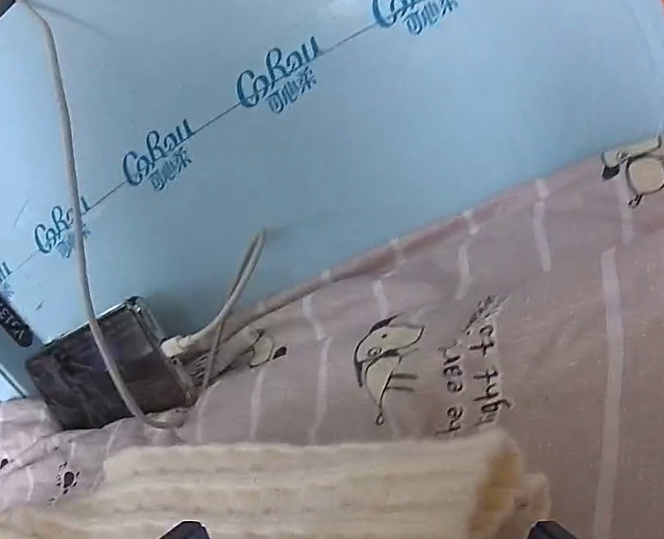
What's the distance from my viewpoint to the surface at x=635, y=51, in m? about 0.318 metres
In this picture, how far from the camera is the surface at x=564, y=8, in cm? about 31.3 centimetres
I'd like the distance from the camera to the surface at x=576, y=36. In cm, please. about 31.9 centimetres
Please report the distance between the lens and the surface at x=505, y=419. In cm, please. about 21.5 centimetres
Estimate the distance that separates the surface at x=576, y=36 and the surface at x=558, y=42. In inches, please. about 0.5 inches
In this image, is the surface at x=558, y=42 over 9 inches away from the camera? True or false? true
